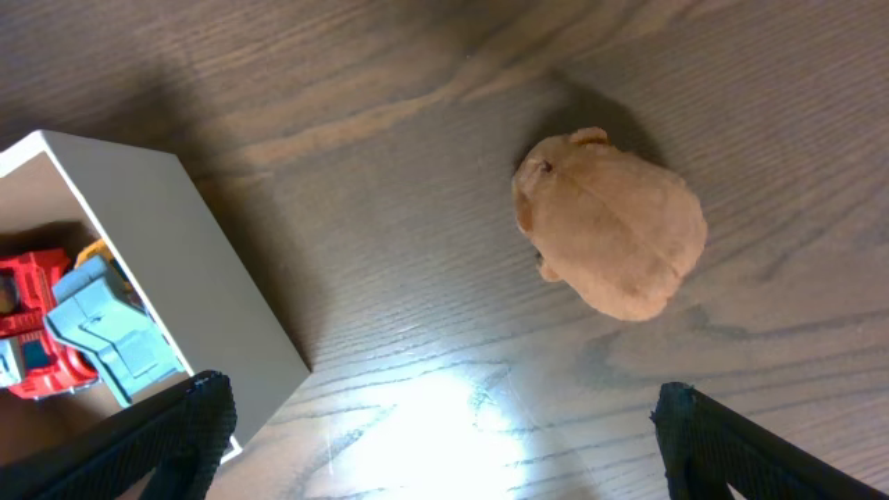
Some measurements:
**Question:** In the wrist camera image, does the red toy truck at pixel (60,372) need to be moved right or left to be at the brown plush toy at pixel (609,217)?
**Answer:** right

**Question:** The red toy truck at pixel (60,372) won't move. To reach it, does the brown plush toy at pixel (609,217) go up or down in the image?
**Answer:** down

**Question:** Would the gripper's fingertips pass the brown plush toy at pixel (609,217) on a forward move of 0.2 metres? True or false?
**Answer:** true

